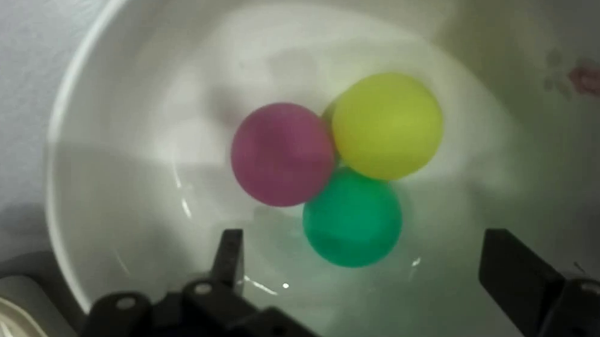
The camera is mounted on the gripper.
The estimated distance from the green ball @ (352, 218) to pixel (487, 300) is 0.07m.
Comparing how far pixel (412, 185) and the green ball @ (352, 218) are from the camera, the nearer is the green ball @ (352, 218).
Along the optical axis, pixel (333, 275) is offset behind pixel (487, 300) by 0.04m.
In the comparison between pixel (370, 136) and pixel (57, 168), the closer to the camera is pixel (57, 168).
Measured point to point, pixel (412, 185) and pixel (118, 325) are 0.14m apart.
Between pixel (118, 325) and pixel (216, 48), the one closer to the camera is pixel (118, 325).
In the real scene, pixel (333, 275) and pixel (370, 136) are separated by 0.09m, point to point.
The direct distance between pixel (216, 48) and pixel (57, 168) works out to 0.07m.
